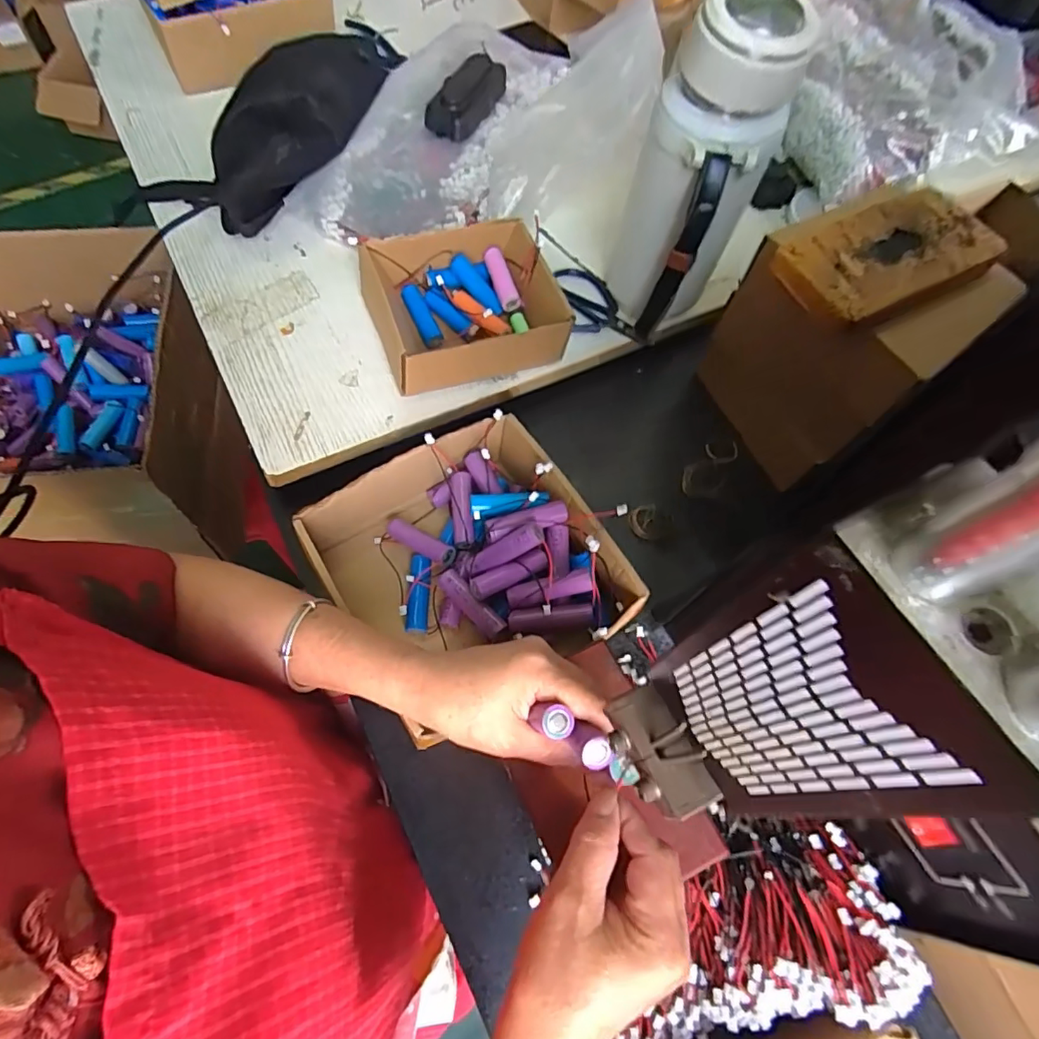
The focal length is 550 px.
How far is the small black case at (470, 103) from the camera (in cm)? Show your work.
Endpoints: (494, 61), (438, 138)
True size ≈ 9.8 cm
Size in the image = √((494 - 438)² + (138 - 61)²) = 95 px
Depth = focal length × true size / size in the image = 550 × 9.8 / 95 = 56.7 cm
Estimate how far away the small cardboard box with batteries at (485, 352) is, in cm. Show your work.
Endpoints: (371, 320), (558, 282)
True size ≈ 17.7 cm
Size in the image = √((558 - 371)² + (320 - 282)²) = 191 px
Depth = focal length × true size / size in the image = 550 × 17.7 / 191 = 51.0 cm
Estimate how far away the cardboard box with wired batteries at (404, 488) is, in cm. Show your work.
Endpoints: (338, 607), (568, 479)
True size ≈ 21.3 cm
Size in the image = √((568 - 338)² + (607 - 479)²) = 263 px
Depth = focal length × true size / size in the image = 550 × 21.3 / 263 = 44.5 cm
